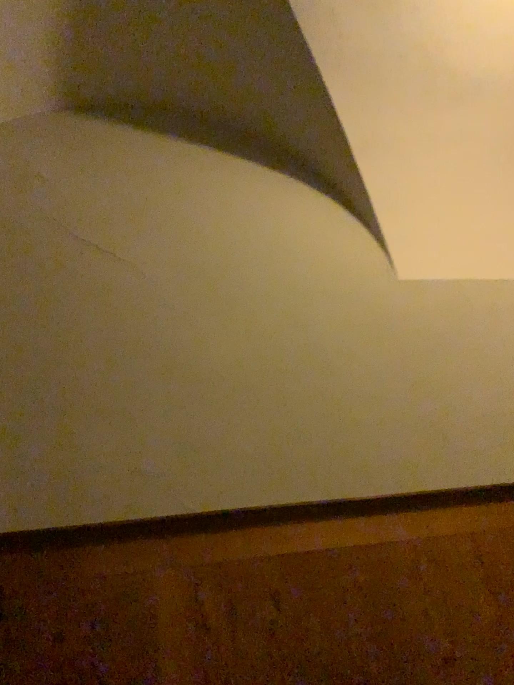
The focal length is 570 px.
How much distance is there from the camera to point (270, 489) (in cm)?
228

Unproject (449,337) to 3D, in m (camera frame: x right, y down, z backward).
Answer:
(0.96, 0.01, -2.82)

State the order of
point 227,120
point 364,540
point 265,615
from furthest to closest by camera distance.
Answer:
point 227,120 → point 364,540 → point 265,615

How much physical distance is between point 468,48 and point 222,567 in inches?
113

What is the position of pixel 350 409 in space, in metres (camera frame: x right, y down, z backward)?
(0.42, 0.32, -2.51)

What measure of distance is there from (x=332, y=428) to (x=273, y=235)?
1.08 m

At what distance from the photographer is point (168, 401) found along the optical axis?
2381 mm

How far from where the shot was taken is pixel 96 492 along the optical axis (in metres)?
2.13

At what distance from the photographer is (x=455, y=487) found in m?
2.39

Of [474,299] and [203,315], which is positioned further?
[474,299]

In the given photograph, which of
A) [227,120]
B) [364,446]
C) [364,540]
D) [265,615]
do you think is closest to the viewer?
[265,615]

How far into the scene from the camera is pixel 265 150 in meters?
3.31

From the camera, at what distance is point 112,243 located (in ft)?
9.03

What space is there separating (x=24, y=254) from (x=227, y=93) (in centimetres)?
145

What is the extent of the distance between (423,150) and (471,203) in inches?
16.0

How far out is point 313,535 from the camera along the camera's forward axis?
85.2 inches

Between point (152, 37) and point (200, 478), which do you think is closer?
point (200, 478)

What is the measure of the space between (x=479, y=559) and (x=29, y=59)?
10.2ft

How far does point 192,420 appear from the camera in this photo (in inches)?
92.8

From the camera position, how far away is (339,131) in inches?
120

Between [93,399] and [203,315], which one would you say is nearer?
[93,399]

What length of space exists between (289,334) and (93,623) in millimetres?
1408

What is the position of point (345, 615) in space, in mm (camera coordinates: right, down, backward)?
(318, 995, -2037)
